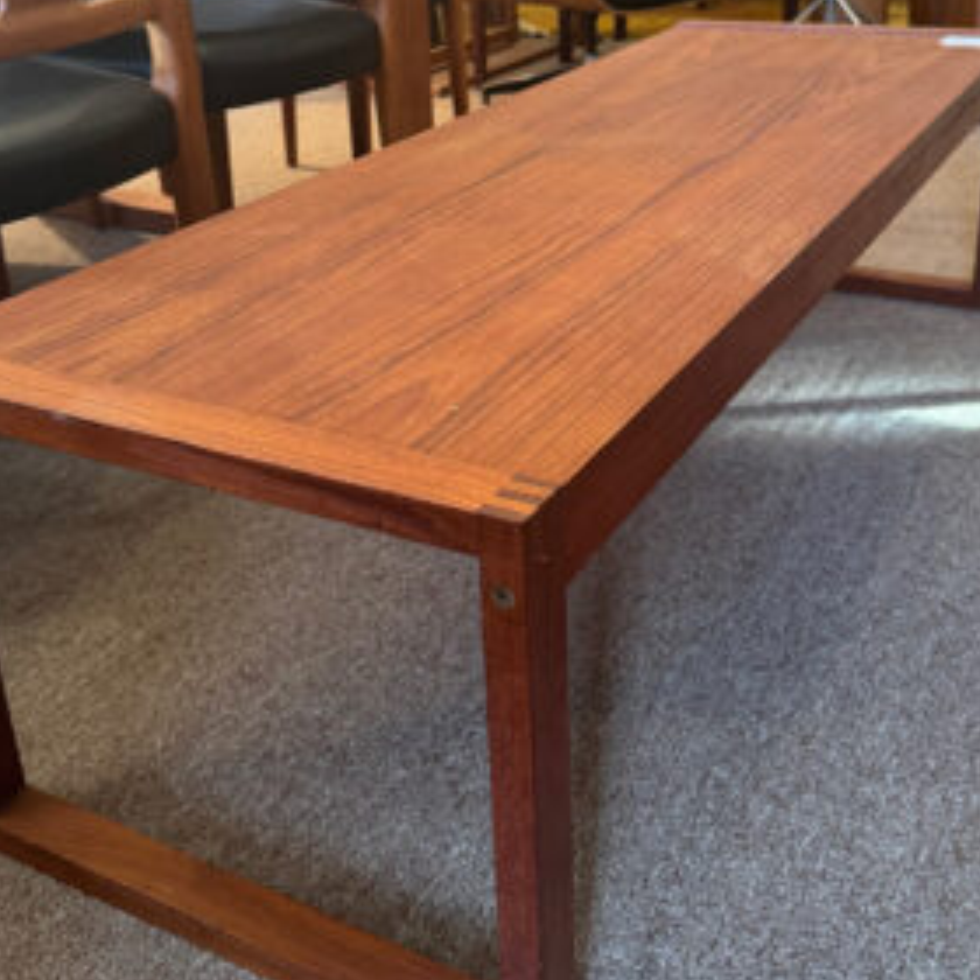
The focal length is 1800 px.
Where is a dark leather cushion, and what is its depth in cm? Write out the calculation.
Position in the image: (257, 47)
Edge pixels: (68, 54), (376, 40)
Apparent size = √((376 − 68)² + (54 − 40)²) = 308 px
Real size ≈ 43.3 cm
Distance = focal length × real size / apparent size = 1800 × 43.3 / 308 = 253.1 cm
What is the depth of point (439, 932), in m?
1.69
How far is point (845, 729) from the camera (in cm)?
184.5
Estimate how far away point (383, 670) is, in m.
1.94
